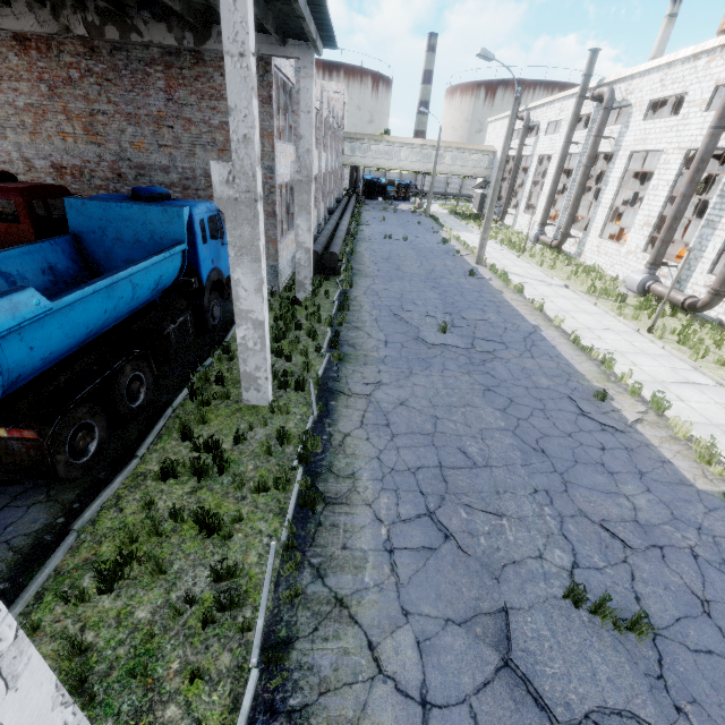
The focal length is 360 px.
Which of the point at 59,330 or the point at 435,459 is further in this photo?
the point at 435,459

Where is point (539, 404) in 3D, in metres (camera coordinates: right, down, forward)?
(4.52, 1.08, 9.25)

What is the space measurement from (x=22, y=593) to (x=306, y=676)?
3611mm

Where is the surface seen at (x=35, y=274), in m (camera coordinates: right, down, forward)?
(-6.97, -1.87, 7.73)

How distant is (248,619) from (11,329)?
4693mm

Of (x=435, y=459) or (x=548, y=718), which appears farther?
(x=435, y=459)

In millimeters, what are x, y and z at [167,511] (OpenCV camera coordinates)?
(-3087, 2353, 5727)

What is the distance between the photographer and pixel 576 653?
14.5 ft

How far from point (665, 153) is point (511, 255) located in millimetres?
9328

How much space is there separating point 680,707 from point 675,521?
3165 mm

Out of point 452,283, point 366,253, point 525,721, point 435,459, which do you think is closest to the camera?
point 525,721

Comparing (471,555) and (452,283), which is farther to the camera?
(452,283)

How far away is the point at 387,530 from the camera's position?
18.8 ft

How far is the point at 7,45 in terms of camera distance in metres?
11.3

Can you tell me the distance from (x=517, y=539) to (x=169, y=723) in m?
4.96

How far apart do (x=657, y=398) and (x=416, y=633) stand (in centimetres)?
895

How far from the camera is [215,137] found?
40.8 feet

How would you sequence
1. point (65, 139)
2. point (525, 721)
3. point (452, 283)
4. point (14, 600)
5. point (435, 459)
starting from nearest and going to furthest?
point (525, 721), point (14, 600), point (435, 459), point (65, 139), point (452, 283)

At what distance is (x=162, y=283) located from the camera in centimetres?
848

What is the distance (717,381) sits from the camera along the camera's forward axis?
36.3ft

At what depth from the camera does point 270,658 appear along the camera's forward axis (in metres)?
4.04

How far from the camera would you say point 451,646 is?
14.4ft

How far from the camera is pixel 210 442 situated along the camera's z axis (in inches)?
281
